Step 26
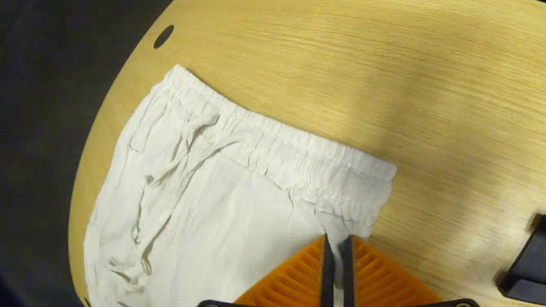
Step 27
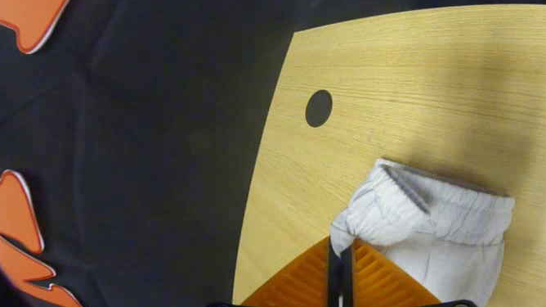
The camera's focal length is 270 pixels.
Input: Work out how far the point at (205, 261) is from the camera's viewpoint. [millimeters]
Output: About 460 mm.
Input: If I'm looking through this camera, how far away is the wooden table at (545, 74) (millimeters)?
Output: Estimated at 105 mm.
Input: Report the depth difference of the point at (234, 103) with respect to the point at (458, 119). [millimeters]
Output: The point at (234, 103) is farther by 250 mm.
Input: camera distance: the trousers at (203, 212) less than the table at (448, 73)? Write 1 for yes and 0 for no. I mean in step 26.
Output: 0
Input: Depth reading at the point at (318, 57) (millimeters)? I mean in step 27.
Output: Maybe 365 mm.
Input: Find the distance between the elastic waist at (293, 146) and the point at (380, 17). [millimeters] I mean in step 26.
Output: 141 mm or so.
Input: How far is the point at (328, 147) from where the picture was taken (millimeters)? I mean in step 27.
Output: It's 309 mm away.
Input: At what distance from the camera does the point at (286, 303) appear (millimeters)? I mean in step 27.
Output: Roughly 86 mm from the viewpoint.
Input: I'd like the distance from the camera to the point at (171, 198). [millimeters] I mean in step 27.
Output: About 403 mm from the camera.
